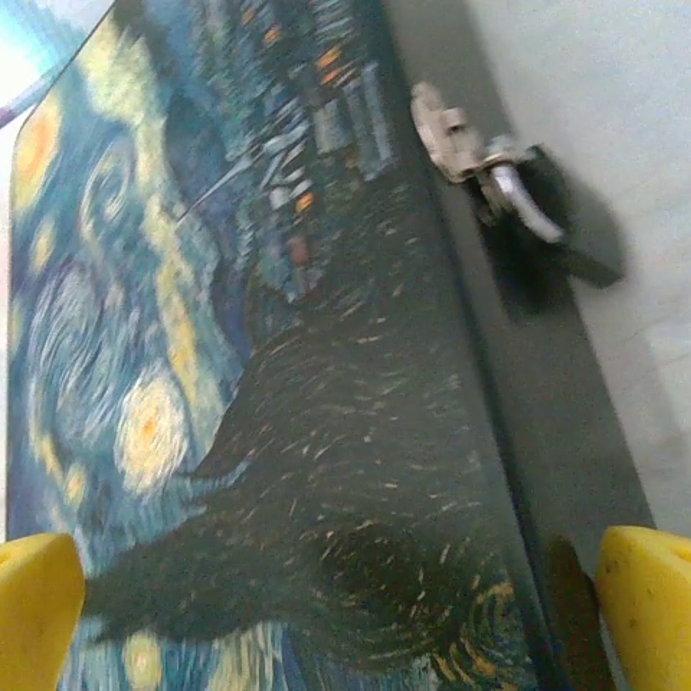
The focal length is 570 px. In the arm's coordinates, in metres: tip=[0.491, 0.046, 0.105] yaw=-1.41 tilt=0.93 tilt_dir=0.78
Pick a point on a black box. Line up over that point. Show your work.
Black box: pixel (305, 362)
Spot straight below the gripper: (350, 558)
Offset right in the image ≈ -0.011 m
Offset up in the image ≈ 0.035 m
Image right, in the arm's axes = (cos(yaw), sin(yaw)) = (cos(-1.41), sin(-1.41)) = (0.160, -0.987)
Image up, in the arm's axes = (-sin(yaw), cos(yaw)) = (0.987, 0.160)
Move = offset right · image right + offset up · image up = -0.011 · (0.160, -0.987) + 0.035 · (0.987, 0.160) = (0.033, 0.016) m
Goal = tip + move = (0.491, 0.046) + (0.033, 0.016) = (0.524, 0.062) m
Distance to move = √(0.033² + 0.016²) = 0.037 m
Lined up before the move (within 0.02 m)? 0.037 ≥ 0.02, so no
